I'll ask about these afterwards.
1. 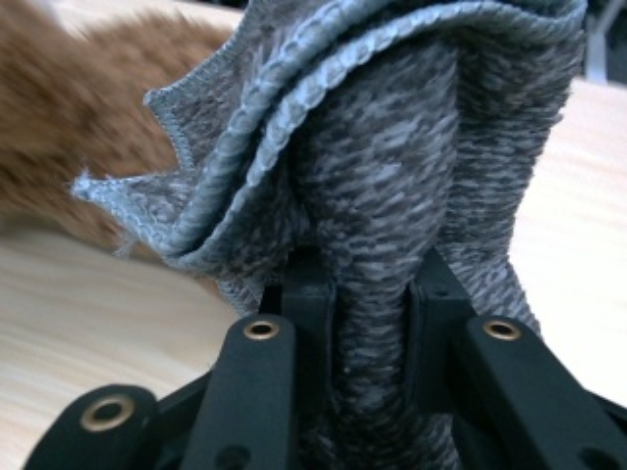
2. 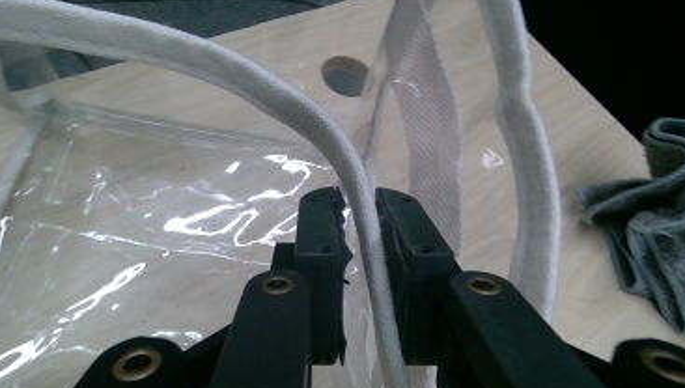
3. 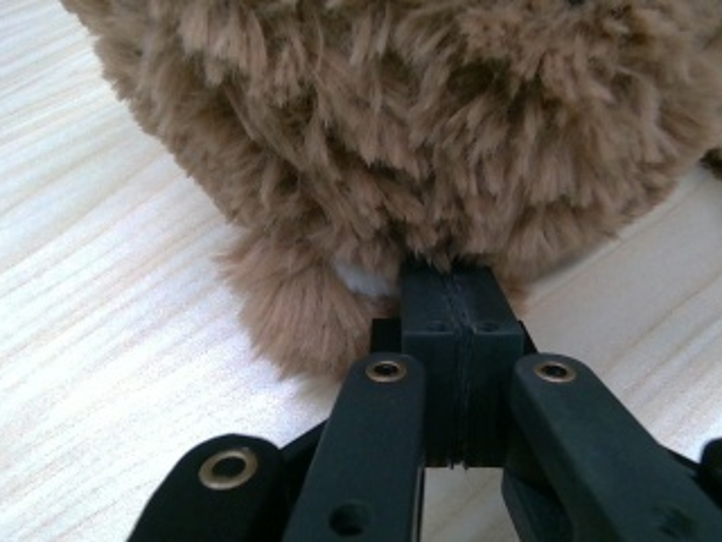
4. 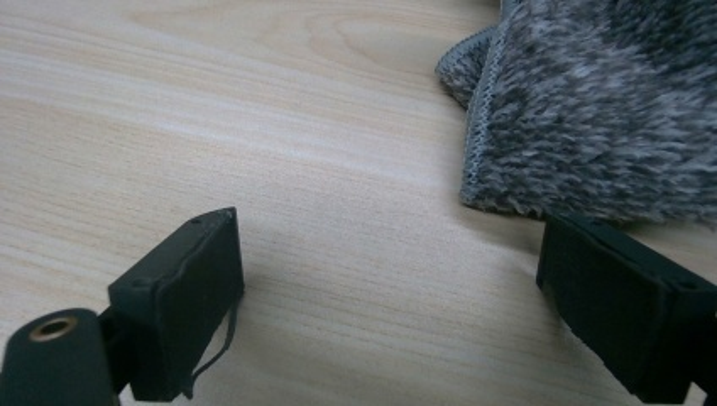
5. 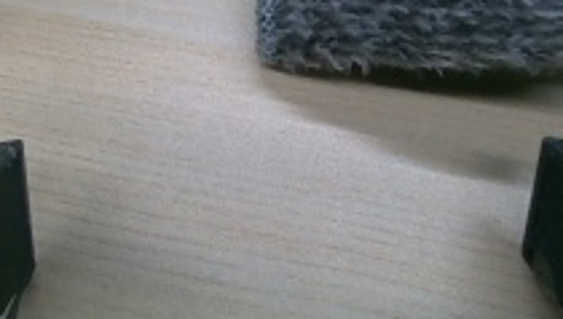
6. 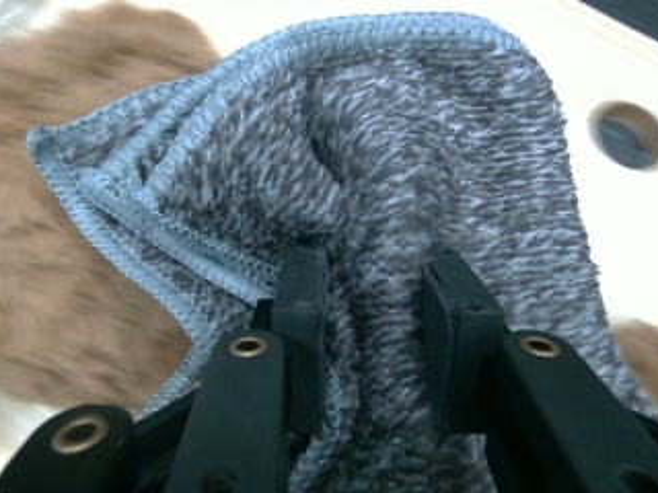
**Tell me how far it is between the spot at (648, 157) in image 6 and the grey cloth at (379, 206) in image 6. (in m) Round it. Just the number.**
0.26

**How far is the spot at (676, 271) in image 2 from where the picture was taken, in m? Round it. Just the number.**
0.32

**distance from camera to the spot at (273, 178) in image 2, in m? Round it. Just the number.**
0.30

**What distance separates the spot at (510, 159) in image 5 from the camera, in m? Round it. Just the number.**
0.11

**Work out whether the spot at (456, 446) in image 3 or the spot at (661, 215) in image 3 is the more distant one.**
spot at (661, 215) in image 3

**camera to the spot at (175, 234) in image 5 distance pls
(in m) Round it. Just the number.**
0.10

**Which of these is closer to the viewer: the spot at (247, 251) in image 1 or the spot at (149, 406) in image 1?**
spot at (149, 406) in image 1

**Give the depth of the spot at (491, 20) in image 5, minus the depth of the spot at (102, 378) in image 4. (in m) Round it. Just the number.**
0.05

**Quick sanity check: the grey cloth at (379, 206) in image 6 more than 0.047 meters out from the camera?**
Yes

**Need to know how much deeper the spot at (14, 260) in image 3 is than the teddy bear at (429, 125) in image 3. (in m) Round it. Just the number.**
0.08

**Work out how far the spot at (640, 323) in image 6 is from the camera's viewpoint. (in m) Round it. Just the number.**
0.24

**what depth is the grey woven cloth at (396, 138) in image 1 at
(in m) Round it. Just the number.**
0.07

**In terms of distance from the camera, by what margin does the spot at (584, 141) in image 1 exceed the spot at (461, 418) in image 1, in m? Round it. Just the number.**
0.27

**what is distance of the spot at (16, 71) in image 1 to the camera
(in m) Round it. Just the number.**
0.19

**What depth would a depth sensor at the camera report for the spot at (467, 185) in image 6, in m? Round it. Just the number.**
0.12

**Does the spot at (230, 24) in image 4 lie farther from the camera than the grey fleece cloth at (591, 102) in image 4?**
Yes

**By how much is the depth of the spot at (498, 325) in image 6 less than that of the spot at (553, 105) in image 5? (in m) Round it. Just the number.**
0.04

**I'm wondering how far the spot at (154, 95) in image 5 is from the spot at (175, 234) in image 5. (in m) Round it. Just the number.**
0.03

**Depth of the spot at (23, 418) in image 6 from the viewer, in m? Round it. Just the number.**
0.20

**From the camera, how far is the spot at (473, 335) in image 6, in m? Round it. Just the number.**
0.07

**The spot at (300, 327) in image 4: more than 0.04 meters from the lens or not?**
Yes

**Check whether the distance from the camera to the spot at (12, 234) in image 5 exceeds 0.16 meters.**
No

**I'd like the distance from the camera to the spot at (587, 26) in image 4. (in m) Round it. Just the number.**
0.10

